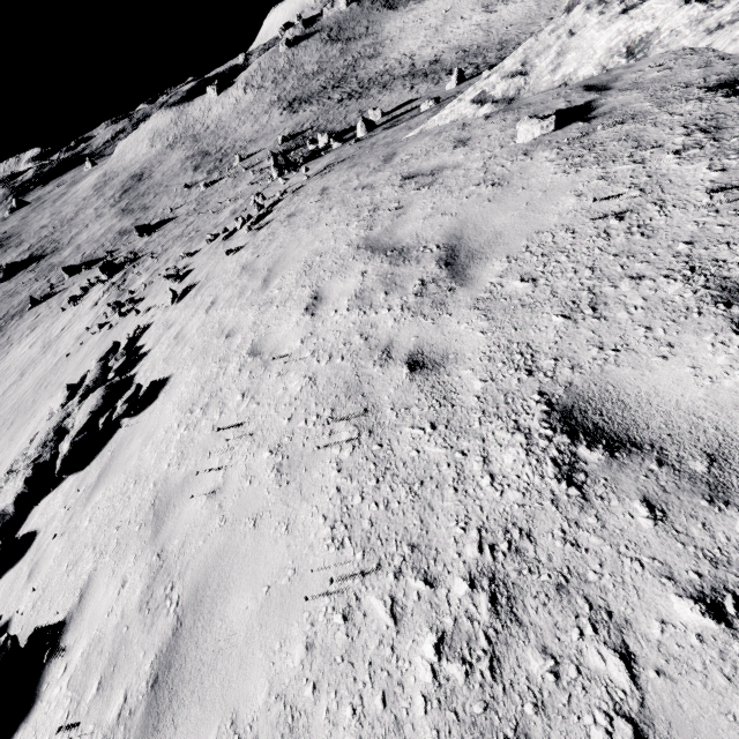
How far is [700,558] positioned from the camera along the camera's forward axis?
1462 mm

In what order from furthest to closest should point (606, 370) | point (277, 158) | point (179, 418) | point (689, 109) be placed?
point (277, 158), point (179, 418), point (689, 109), point (606, 370)

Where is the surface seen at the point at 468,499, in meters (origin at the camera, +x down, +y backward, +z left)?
(0.74, -2.10, -0.56)

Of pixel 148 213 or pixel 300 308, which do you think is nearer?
pixel 300 308

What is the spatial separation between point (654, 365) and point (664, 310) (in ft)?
1.43

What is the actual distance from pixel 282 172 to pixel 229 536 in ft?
105

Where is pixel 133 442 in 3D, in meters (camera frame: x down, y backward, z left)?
(1.13, -5.70, 3.64)

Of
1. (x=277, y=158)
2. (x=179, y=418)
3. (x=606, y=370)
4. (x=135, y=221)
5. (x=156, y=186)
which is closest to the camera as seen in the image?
(x=606, y=370)

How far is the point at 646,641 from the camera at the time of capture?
1.39m

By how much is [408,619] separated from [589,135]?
16.8ft

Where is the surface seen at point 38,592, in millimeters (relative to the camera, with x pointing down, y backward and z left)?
(2671, -4418, 3955)

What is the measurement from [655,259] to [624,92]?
3693 mm

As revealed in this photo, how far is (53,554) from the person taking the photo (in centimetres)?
486

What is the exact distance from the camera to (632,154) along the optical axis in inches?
137

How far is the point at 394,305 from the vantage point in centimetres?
385

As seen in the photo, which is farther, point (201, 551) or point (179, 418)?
point (179, 418)

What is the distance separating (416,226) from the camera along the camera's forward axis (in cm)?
482

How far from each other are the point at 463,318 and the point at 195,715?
10.5 ft

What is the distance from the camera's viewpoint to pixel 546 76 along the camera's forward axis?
6.64 metres

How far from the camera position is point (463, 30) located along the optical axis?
2035 inches

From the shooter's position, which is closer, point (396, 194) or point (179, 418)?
point (179, 418)

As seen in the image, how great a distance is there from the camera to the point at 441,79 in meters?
38.8

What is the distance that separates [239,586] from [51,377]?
20.5 metres
